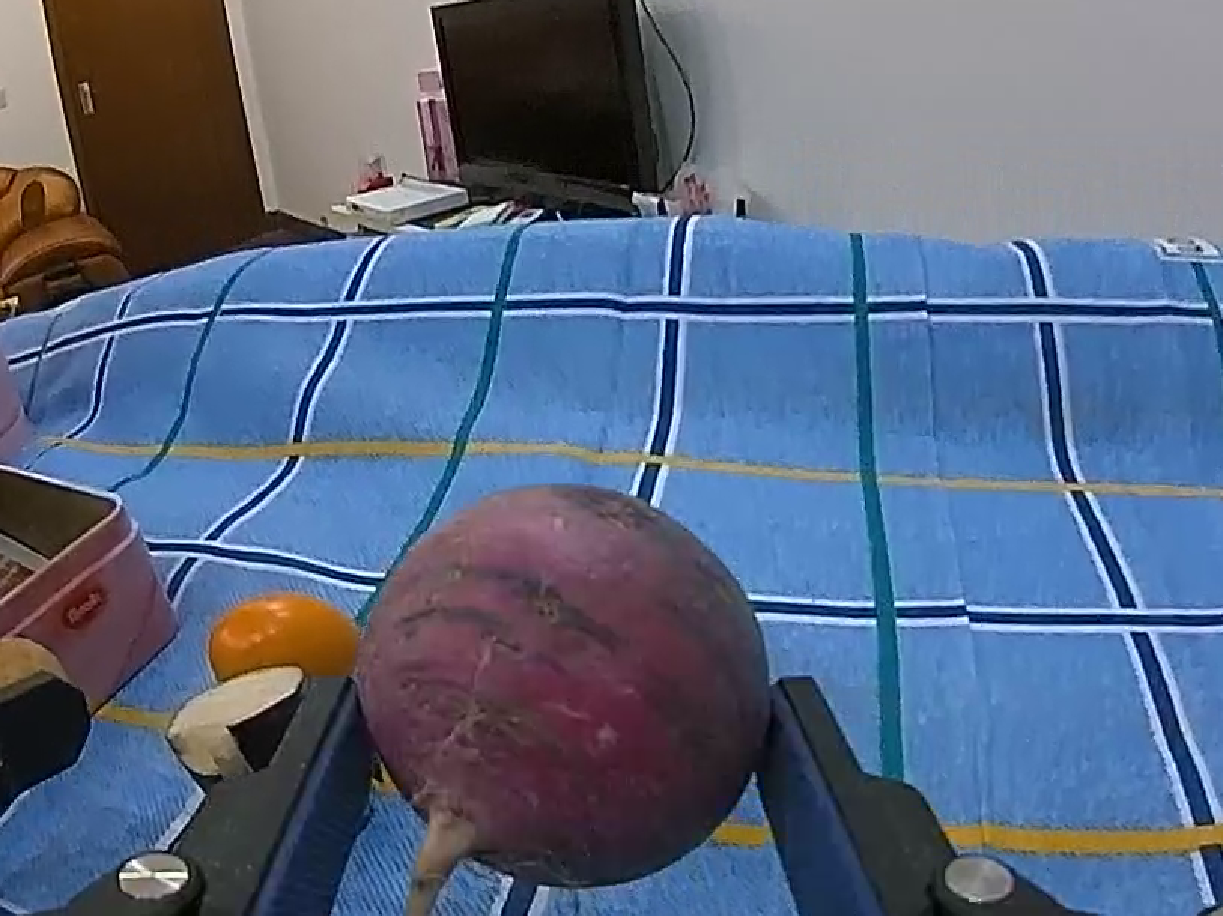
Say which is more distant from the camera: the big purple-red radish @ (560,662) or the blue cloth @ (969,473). the blue cloth
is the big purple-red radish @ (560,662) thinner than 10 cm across yes
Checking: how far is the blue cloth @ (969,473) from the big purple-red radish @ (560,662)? 26.0 cm
